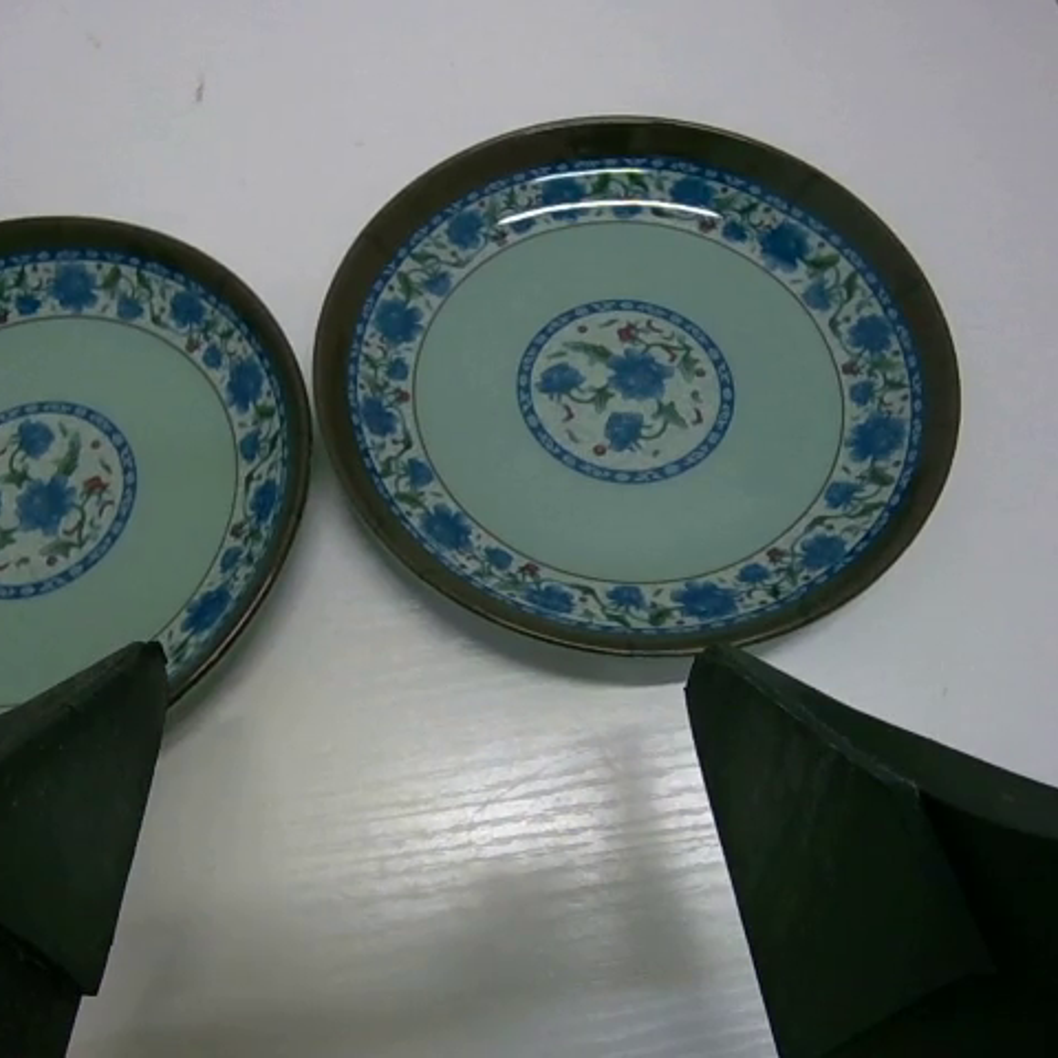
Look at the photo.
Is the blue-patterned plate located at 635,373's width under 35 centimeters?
yes
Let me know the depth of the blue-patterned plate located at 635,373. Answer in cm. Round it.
22 centimeters
